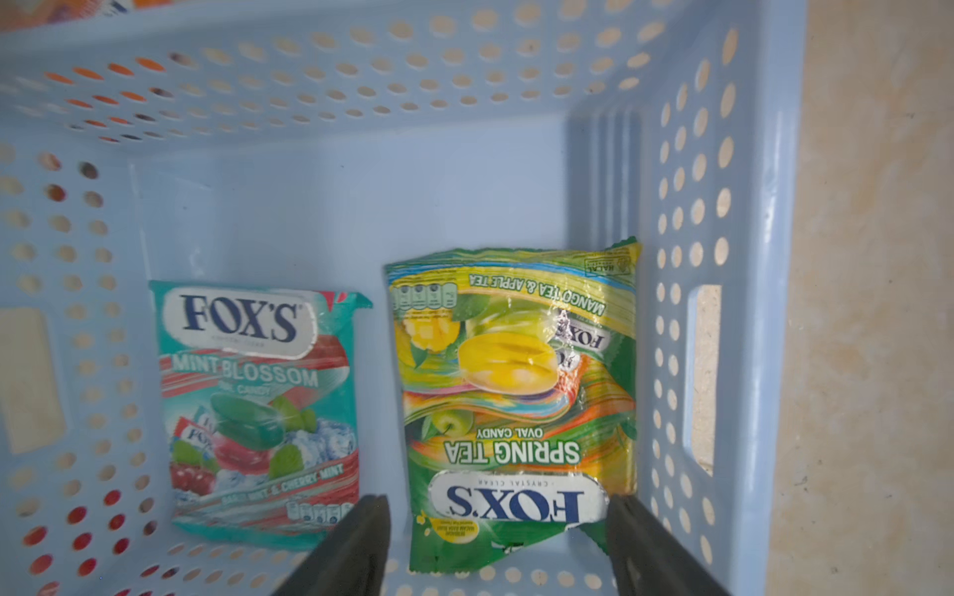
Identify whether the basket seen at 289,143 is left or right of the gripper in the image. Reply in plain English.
The basket seen at 289,143? left.
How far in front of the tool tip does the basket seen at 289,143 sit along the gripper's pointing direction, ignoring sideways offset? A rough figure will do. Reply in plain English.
It's 5 inches.
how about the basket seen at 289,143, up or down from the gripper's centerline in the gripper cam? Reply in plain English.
Needs to go up.
